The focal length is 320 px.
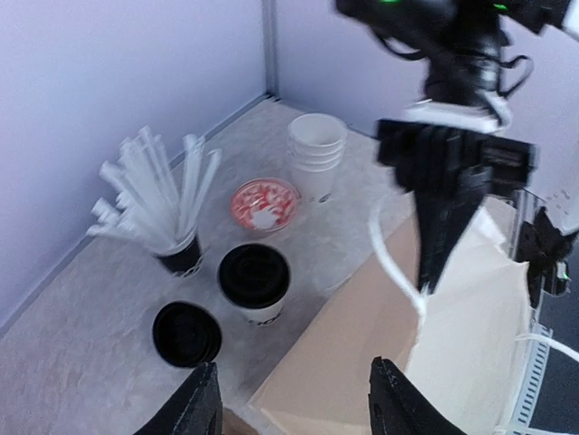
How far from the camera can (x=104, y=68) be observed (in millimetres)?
455

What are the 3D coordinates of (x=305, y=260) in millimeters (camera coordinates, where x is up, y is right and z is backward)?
(-70, 25, -528)

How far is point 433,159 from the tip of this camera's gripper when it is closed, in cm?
8.4

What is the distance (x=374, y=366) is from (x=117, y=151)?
0.63 metres

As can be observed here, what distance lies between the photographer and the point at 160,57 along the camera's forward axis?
545mm

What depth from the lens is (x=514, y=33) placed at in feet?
1.43

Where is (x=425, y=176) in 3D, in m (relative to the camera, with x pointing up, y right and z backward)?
(0.014, 0.045, -0.100)

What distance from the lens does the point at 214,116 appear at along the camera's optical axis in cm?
76.2

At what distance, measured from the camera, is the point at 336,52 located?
710 millimetres

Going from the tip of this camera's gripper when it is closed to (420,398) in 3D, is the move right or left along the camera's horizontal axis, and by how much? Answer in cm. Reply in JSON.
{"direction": "right", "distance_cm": 3.1}

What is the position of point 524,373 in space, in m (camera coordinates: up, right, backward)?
(-0.252, 0.380, -0.378)

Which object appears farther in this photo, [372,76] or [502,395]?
[372,76]

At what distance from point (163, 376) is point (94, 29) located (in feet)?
1.84

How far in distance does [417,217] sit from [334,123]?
35.9 cm

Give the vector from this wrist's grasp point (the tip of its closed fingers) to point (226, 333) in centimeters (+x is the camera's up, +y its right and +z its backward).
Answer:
(-12.0, -9.6, -35.6)

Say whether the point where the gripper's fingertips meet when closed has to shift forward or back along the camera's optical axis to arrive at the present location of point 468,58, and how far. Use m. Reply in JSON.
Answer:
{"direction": "forward", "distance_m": 0.066}

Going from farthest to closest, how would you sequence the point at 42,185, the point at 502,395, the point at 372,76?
the point at 372,76 > the point at 42,185 > the point at 502,395

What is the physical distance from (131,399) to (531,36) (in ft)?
3.02

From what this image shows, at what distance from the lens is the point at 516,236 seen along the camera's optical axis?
21.70 inches

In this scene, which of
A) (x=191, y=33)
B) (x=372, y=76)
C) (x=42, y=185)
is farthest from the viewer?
(x=372, y=76)

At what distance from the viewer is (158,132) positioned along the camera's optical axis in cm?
63.6

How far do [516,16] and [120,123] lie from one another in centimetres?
62.3

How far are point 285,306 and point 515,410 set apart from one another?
0.41 m

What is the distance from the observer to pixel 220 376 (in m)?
0.41

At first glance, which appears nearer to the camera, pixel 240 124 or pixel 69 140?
pixel 69 140

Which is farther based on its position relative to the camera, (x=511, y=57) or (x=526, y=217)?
(x=526, y=217)

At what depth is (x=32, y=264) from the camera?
18.75 inches
